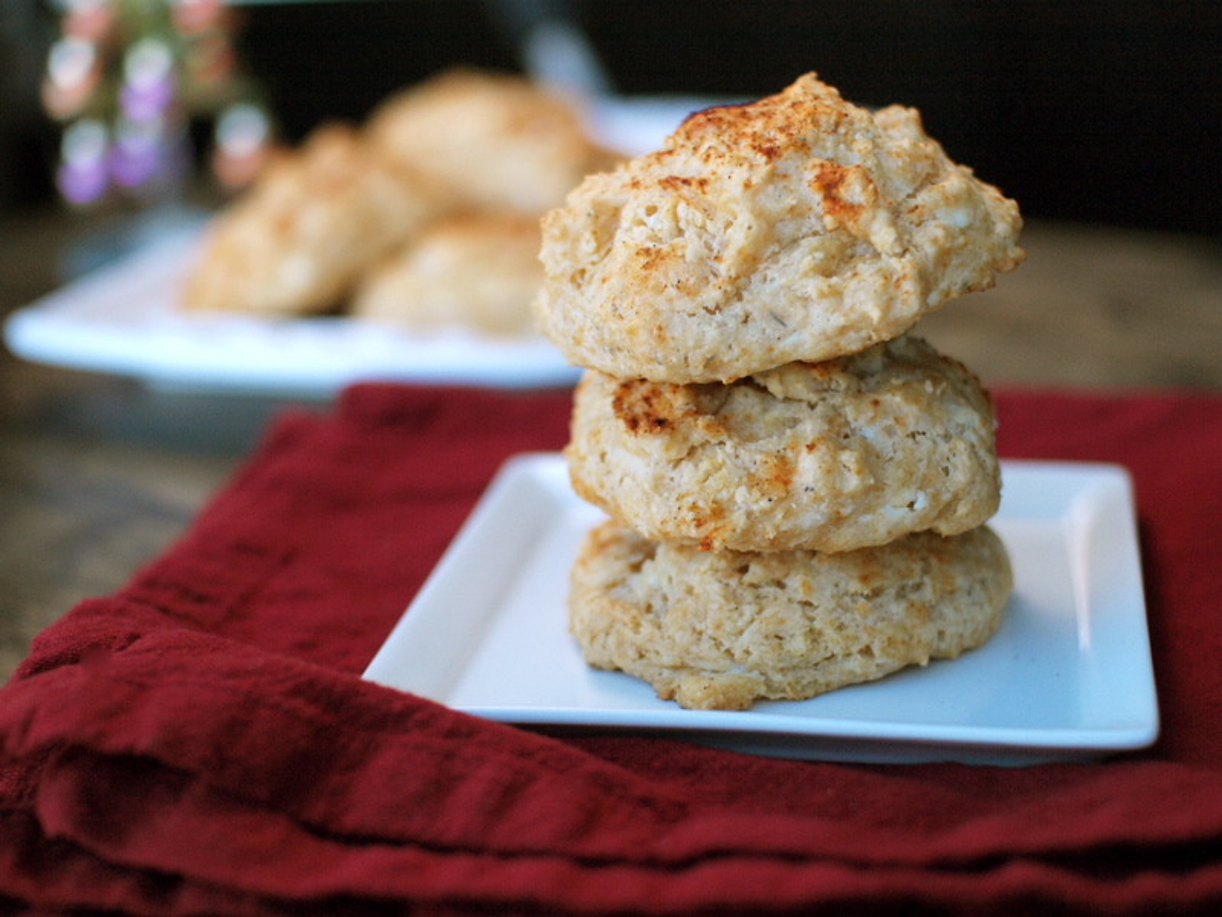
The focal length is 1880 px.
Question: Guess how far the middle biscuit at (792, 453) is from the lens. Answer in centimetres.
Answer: Approx. 32.3 cm

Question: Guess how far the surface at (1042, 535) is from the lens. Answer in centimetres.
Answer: Approx. 40.1 cm

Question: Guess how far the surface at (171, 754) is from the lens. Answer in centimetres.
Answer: Approx. 29.9 cm

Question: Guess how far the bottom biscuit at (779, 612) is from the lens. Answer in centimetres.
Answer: Approx. 33.7 cm

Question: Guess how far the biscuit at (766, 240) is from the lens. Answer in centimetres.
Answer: Approx. 31.1 cm

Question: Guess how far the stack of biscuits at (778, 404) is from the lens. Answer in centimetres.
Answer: Approx. 33.5 cm

